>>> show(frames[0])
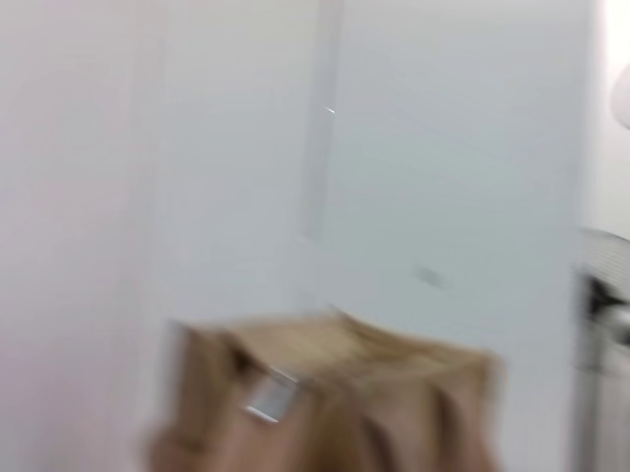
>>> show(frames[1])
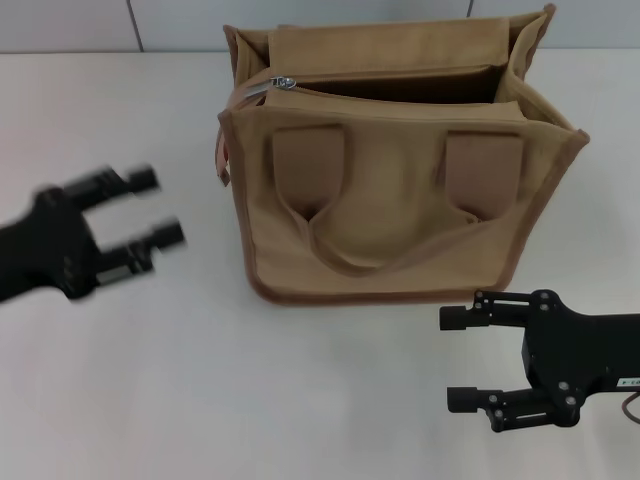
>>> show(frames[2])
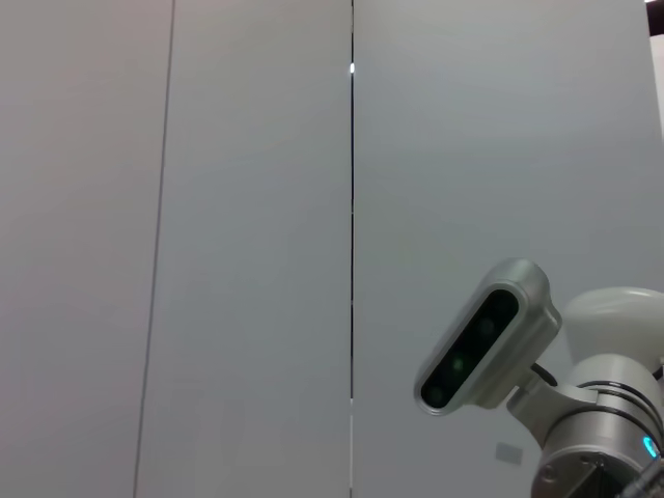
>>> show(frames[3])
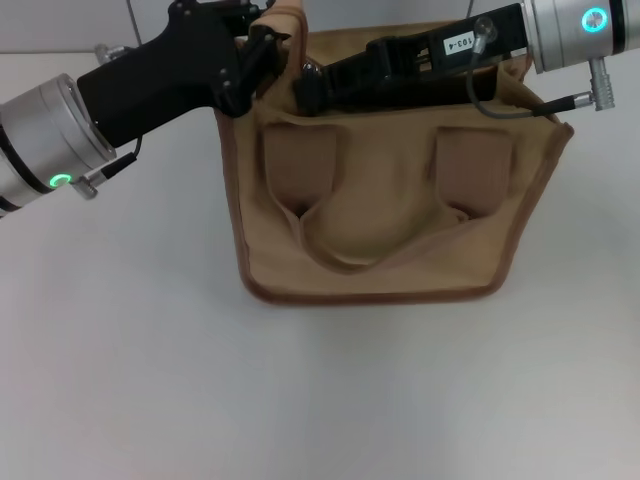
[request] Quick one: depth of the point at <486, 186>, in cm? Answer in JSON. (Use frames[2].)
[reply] {"value_cm": 78.5}
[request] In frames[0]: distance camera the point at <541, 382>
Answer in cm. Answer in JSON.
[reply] {"value_cm": 83.9}
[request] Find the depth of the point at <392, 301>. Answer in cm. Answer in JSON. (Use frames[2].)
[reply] {"value_cm": 81.2}
